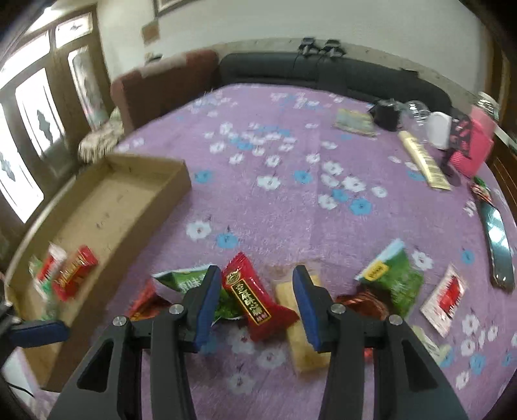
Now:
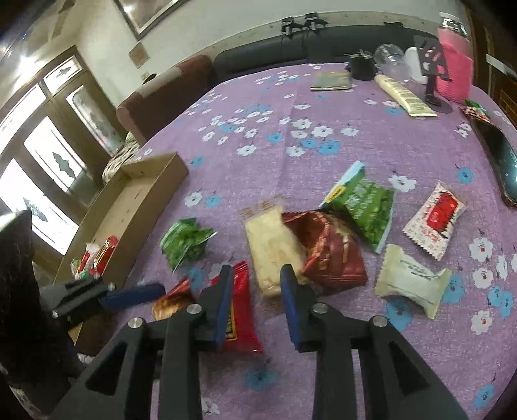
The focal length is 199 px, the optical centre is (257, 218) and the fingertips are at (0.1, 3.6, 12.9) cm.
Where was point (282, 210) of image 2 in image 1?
[320, 278]
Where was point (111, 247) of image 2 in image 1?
[86, 265]
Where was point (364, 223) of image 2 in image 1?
[402, 307]
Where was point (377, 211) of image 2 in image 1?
[413, 296]
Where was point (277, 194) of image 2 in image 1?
[310, 254]
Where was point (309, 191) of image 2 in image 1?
[343, 256]
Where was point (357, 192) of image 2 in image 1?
[403, 278]
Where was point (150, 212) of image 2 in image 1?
[143, 233]
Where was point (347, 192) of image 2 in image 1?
[393, 275]
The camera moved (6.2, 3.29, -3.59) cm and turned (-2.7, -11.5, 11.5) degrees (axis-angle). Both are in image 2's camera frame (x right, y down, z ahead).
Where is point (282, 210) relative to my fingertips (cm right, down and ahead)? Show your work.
Match in image 1: (320, 278)
Lens distortion: small
Corrected for the turn = (320, 278) rotated by (2.7, 11.5, -11.5) degrees = (377, 254)
Shift in x = 377 - 282 = 95 px
Pixels from centre = 377 - 257 = 120 px
Depth = (focal length * move right - pixels from centre * move ahead) / shift = (199 * 6.2 - 120 * (-3.59)) / 95 = (1233.8 - (-430.8)) / 95 = 1664.6 / 95 = 17.5 cm
Right of the camera = (x - centre x) * depth / focal length = (282 - 257) * 17.5 / 199 = 2.2 cm
Down from the camera = (y - centre y) * depth / focal length = (210 - 218) * 17.5 / 199 = -0.7 cm
From the fingertips = (right, down, depth) - fingertips = (2.2, -0.7, 17.5) - (0.1, 3.6, 12.9) = (2.1, -4.3, 4.6) cm
Is that point where the fingertips would close? no
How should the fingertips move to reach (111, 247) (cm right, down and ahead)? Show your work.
Match in image 1: (86, 265)
Lens distortion: too large to triangulate
Depth ~ 21.5 cm
Right of the camera ~ -19.9 cm
Down from the camera ~ 3.9 cm
From the fingertips = (right, down, depth) - fingertips = (-19.9, 3.9, 21.5) - (0.1, 3.6, 12.9) = (-20.0, 0.3, 8.6) cm
Is that point where the fingertips would close? no
